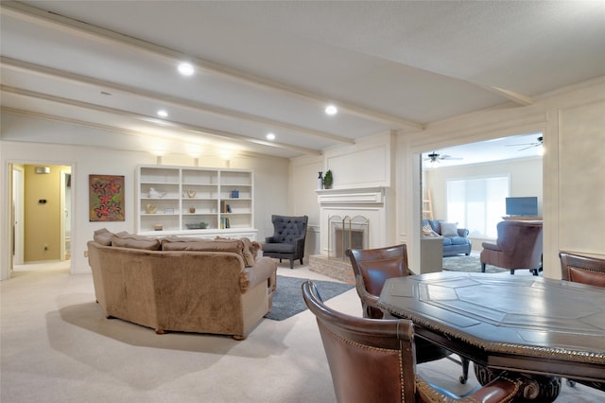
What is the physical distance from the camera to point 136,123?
555 cm

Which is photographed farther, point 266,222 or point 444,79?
point 266,222

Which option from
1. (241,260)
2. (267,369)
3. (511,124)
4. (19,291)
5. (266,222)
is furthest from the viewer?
(266,222)

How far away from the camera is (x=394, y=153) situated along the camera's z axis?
4.92m

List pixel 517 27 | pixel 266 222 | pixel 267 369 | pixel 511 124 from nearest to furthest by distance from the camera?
pixel 517 27
pixel 267 369
pixel 511 124
pixel 266 222

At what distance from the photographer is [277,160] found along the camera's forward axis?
25.2 feet

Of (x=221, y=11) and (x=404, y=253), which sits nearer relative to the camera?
(x=221, y=11)

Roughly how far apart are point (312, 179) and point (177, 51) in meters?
4.54

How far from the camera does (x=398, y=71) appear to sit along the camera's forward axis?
287 centimetres

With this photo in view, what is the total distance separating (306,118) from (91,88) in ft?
9.54

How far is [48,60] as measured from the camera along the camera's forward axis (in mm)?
3352

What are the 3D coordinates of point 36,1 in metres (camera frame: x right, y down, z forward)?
(-2.01, -1.51, 2.34)

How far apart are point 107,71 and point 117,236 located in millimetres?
1899

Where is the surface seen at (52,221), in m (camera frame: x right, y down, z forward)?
(-5.51, 0.45, 6.82)

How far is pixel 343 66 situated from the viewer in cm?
287

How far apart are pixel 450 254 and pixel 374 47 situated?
648cm

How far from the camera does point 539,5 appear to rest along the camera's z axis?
166cm

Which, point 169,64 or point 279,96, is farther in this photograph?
point 279,96

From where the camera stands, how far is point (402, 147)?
4.85 metres

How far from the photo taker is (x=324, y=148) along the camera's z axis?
21.2ft

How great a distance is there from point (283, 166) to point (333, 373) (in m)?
6.85

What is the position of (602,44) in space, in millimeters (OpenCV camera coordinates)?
(2067, -1077, 2131)

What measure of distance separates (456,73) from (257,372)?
2.80m
